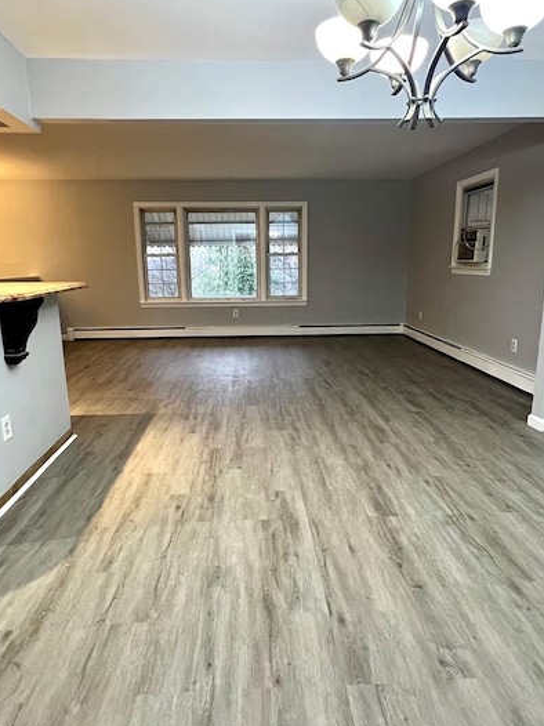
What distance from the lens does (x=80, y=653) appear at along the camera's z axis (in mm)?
1375

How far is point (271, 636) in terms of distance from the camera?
4.69ft

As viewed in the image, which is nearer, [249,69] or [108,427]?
[249,69]

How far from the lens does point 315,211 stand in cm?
652

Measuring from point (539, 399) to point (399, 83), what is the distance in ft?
8.06

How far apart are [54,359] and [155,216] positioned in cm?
432

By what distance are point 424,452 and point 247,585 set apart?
5.16 feet

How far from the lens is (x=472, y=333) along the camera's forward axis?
481 cm

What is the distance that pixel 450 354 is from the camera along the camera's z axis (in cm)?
529

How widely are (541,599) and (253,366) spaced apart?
376 centimetres

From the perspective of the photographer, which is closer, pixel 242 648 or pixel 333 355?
pixel 242 648

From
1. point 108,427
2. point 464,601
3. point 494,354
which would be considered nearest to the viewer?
point 464,601

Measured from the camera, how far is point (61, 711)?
1193 mm

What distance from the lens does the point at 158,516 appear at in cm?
211

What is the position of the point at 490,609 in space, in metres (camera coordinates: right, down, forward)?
(0.77, 0.87, 1.54)

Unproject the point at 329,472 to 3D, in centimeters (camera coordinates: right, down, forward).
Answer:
(33, 63, 253)

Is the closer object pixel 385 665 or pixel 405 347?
pixel 385 665

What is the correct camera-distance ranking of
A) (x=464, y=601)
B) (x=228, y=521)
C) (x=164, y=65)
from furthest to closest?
(x=164, y=65) > (x=228, y=521) > (x=464, y=601)

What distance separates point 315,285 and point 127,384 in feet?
11.4

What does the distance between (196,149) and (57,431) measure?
124 inches

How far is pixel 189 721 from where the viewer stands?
1.17m

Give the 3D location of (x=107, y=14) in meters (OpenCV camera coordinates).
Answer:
(-0.79, -1.67, 2.05)

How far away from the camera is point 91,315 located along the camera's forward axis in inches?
261
